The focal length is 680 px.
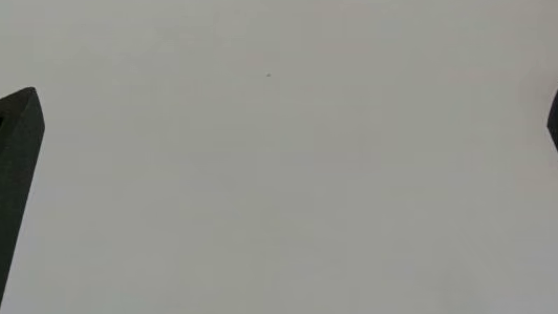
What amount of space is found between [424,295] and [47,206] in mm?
203

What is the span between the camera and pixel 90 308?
12.72 inches

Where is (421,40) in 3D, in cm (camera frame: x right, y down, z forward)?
(10.4, -8.6, 49.9)

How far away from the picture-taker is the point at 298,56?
47.1 cm

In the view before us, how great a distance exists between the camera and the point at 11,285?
0.322 metres

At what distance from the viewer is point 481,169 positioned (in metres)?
0.413

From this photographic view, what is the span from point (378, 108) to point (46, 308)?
0.777ft

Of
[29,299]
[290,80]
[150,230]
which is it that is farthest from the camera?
[290,80]

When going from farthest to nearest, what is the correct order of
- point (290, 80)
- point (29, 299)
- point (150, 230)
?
point (290, 80)
point (150, 230)
point (29, 299)

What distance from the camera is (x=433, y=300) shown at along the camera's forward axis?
0.346 metres

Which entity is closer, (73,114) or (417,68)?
(73,114)

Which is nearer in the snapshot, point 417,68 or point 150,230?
point 150,230

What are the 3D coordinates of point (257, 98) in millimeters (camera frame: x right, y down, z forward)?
(-14, -38, 438)

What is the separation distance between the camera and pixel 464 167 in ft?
1.355

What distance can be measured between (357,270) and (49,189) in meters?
0.172

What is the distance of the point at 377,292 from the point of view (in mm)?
346

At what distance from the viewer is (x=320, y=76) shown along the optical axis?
18.07 inches

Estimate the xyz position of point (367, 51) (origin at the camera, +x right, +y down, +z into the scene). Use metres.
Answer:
(0.063, -0.075, 0.483)

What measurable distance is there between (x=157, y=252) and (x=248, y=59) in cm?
16.9

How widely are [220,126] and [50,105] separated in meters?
0.106

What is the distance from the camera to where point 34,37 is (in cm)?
46.0

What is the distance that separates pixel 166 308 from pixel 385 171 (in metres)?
0.154

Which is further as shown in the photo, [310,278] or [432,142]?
[432,142]
